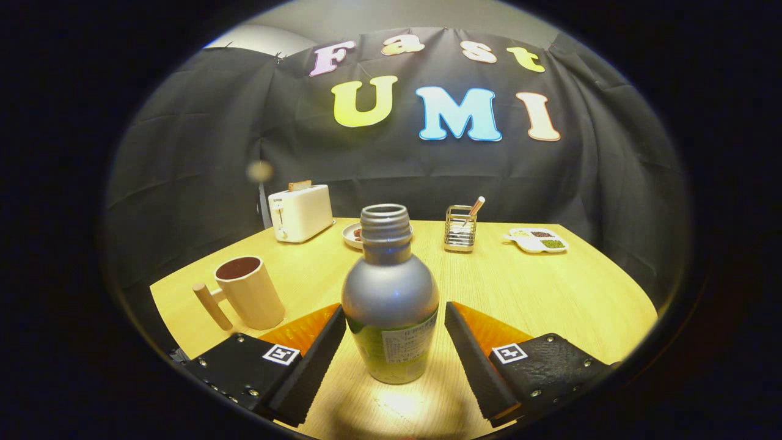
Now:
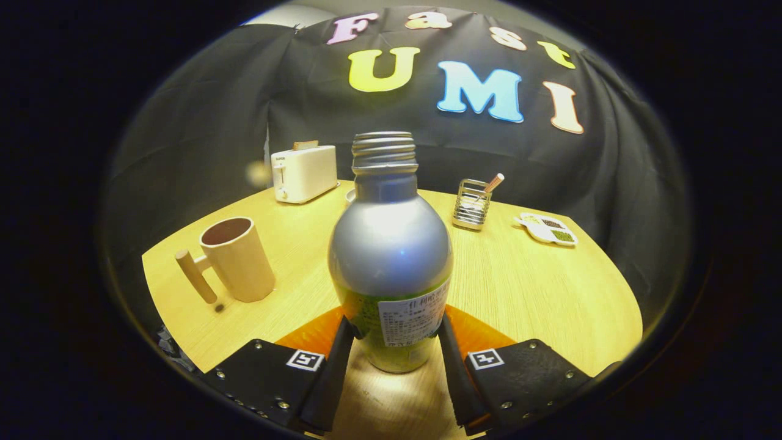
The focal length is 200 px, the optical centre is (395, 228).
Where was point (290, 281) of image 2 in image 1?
[299, 311]
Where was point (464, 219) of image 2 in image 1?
[455, 243]
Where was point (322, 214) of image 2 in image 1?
[322, 251]
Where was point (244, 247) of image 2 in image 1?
[255, 282]
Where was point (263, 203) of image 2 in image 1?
[264, 242]
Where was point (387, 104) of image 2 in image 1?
[372, 138]
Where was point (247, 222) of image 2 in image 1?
[256, 261]
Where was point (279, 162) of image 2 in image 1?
[277, 204]
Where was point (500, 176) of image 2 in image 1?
[481, 199]
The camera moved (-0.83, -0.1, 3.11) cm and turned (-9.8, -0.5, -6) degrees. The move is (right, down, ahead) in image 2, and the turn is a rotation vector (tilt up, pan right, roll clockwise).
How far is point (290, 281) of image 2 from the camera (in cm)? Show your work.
Match in image 1: (299, 311)
Lens distortion: too large to triangulate
Estimated depth ≈ 24.3 cm
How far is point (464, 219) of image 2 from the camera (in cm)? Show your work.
Match in image 1: (455, 243)
Lens distortion: small
With the camera's turn undone = (455, 243) rotated by (9.8, 0.5, 6) degrees = (457, 215)
Shift in x = 457 - 464 = -7 px, too small to triangulate
Estimated depth ≈ 39.6 cm
